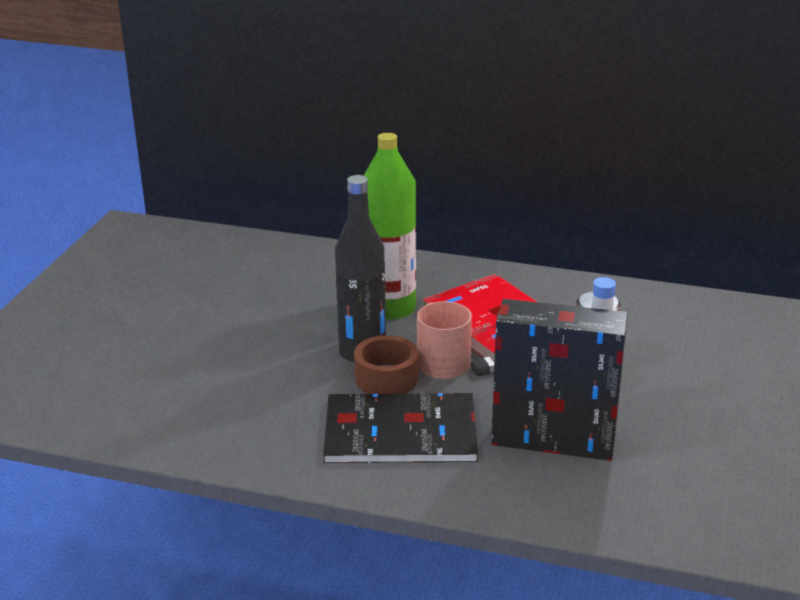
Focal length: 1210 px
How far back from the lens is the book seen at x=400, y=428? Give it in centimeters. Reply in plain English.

The camera depth at the book seen at x=400, y=428 is 174 cm.

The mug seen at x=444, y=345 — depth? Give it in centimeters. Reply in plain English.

The mug seen at x=444, y=345 is at a depth of 184 cm.

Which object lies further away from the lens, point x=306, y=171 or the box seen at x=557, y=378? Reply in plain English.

Of point x=306, y=171 and the box seen at x=557, y=378, the one sitting further away is point x=306, y=171.

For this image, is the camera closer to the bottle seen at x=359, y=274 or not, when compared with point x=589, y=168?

yes

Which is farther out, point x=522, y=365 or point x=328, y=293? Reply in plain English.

From the camera's viewpoint, the farther of point x=522, y=365 and point x=328, y=293 is point x=328, y=293.

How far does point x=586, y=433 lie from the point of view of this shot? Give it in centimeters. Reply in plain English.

Point x=586, y=433 appears at a camera distance of 168 cm.

